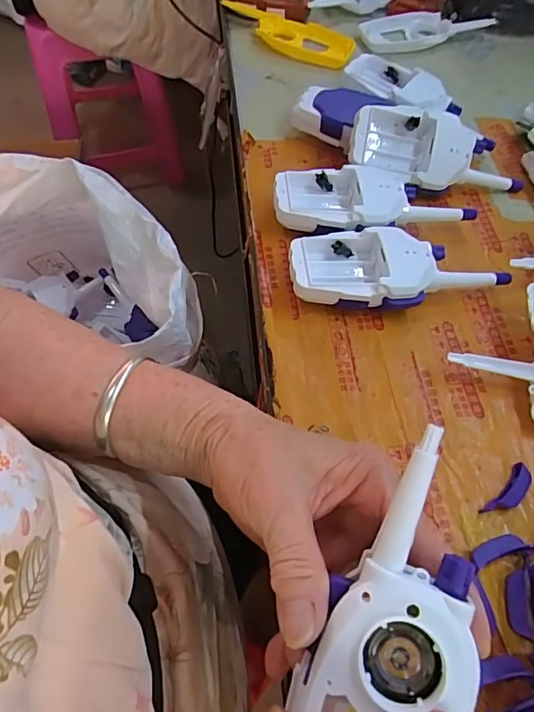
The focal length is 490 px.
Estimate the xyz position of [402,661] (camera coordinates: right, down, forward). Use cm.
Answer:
(5.1, 11.5, 18.5)

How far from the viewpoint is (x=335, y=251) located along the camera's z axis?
0.375m

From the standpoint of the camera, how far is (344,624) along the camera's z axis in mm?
189

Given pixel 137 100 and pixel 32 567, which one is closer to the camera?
pixel 32 567

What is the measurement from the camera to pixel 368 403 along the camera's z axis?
1.102ft

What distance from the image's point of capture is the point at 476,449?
1.045 feet

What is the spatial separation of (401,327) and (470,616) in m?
0.220

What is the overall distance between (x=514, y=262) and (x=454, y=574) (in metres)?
0.269

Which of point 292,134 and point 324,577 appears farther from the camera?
point 292,134

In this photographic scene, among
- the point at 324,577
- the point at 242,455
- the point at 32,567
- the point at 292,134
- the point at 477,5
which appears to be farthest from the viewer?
the point at 477,5

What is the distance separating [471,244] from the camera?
421 mm

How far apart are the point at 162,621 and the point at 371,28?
2.165 feet

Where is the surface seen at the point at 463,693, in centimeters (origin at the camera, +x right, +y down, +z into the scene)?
(7.1, 12.1, 17.5)

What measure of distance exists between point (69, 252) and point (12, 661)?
61.6 centimetres

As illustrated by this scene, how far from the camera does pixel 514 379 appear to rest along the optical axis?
13.43 inches

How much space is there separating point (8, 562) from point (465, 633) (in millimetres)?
164

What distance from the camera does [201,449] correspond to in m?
0.254

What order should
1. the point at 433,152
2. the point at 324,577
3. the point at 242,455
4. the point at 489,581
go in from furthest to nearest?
the point at 433,152 > the point at 489,581 > the point at 242,455 > the point at 324,577

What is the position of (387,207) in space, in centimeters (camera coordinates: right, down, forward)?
(9.8, -12.1, 39.3)

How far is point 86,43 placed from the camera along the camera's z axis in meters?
1.061

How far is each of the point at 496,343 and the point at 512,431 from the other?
73 millimetres

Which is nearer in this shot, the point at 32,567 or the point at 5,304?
the point at 32,567

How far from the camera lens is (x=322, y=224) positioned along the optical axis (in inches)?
15.41
